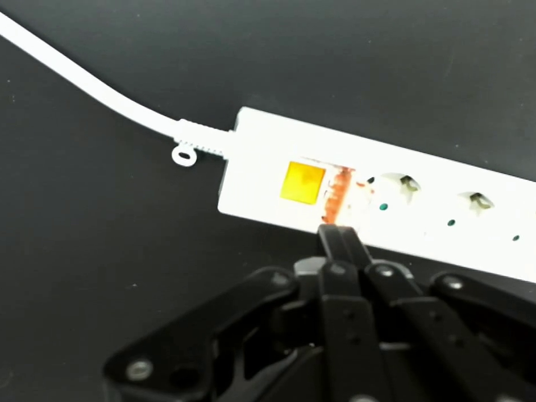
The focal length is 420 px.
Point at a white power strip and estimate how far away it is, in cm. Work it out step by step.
Location: (456, 214)
Endpoints: (418, 256), (440, 158)
Apparent size = sqrt((440 - 418)^2 + (256 - 158)^2) = 100 px
Physical size: about 5.8 cm
Depth = focal length * physical size / apparent size = 420 * 5.8 / 100 = 24.4 cm
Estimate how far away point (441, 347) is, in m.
0.088
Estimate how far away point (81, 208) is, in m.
0.257
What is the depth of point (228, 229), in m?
0.268
